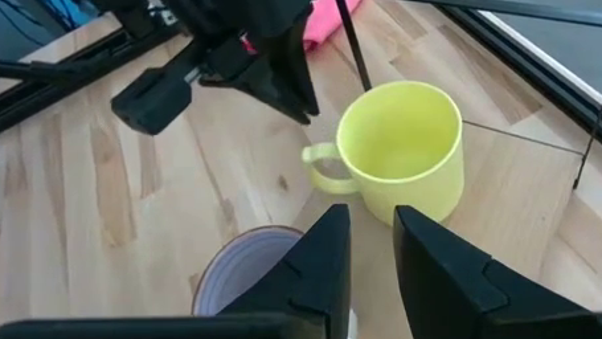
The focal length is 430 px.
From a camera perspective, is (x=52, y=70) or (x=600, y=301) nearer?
(x=600, y=301)

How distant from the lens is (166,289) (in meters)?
0.452

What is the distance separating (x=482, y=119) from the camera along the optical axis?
0.428 metres

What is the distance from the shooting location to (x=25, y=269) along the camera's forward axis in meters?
0.535

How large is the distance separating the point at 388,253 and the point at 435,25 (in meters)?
0.320

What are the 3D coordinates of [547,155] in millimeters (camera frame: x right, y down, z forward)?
(203, -11, 337)

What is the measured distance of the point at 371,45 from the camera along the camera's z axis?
542mm

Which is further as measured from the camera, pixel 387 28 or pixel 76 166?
pixel 76 166

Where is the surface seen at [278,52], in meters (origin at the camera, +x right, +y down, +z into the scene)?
(-0.014, -0.077, 0.281)

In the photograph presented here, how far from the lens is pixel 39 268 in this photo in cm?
52.9

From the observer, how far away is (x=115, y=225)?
52.5 centimetres

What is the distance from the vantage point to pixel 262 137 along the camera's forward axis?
1.708 feet

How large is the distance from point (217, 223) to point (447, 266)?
420 mm

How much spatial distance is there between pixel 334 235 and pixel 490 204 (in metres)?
0.288

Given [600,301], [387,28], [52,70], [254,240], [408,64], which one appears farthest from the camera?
[52,70]

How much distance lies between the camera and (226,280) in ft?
0.904

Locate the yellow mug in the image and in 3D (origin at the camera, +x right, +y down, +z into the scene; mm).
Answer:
(401, 151), at (87, -16, 366)

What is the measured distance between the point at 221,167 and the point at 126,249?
0.136 metres
